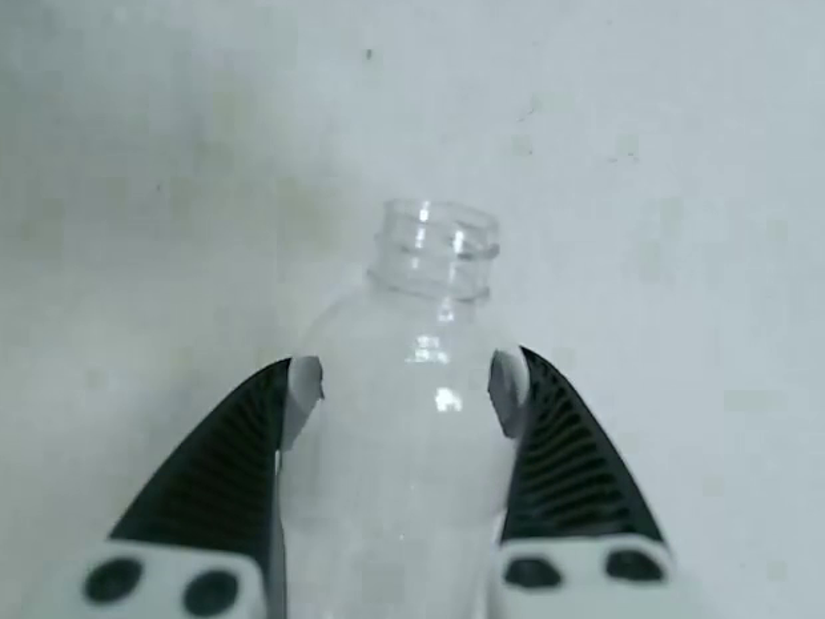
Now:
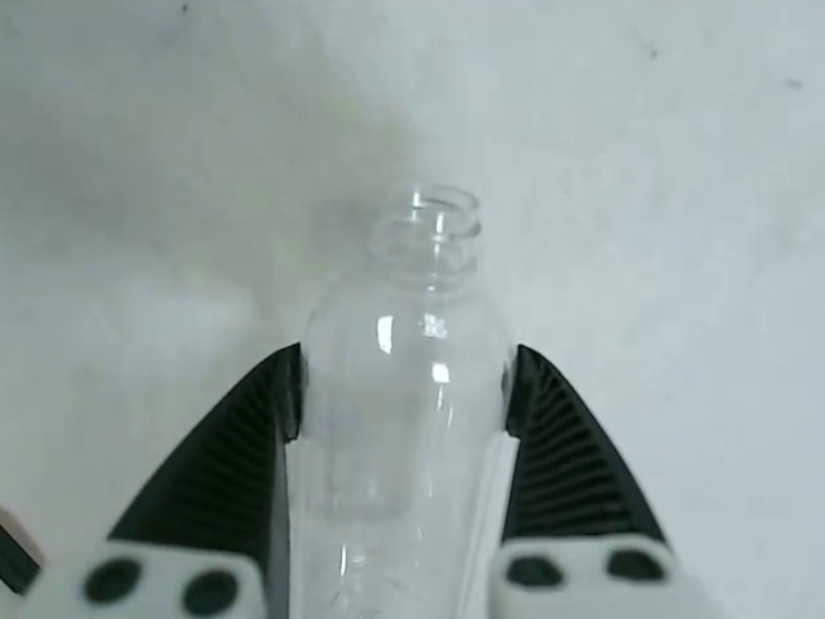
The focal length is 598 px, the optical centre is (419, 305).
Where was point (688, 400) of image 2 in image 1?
[616, 408]
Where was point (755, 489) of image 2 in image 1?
[686, 472]
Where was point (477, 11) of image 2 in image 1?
[395, 147]
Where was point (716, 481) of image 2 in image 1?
[654, 471]
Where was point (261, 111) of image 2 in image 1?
[242, 243]
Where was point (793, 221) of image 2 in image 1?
[656, 257]
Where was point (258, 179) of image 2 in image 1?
[246, 296]
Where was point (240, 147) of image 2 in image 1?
[228, 274]
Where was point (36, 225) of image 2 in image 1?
[58, 368]
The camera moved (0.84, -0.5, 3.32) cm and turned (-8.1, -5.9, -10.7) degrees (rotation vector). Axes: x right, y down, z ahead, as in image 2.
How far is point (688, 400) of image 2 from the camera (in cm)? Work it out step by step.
Match in image 1: (616, 408)
Lens distortion: small
Without the rotation = (616, 408) rotated by (8.1, 5.9, 10.7) degrees = (667, 366)
Shift in y = 366 - 400 = -34 px
Pixels from centre = 366 - 305 = 61 px
Depth = (focal length * move down - pixels from centre * move ahead) / shift = (598 * (-0.5) - 61 * 3.32) / (-34) = (-299 - 202.52) / (-34) = -501.52 / (-34) = 14.8 cm
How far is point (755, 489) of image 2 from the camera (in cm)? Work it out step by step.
Match in image 1: (686, 472)
Lens distortion: small
Without the rotation = (686, 472) rotated by (8.1, 5.9, 10.7) degrees = (723, 443)
Shift in y = 443 - 489 = -46 px
Pixels from centre = 443 - 305 = 138 px
Depth = (focal length * move down - pixels from centre * move ahead) / shift = (598 * (-0.5) - 138 * 3.32) / (-46) = (-299 - 458.16) / (-46) = -757.16 / (-46) = 16.5 cm
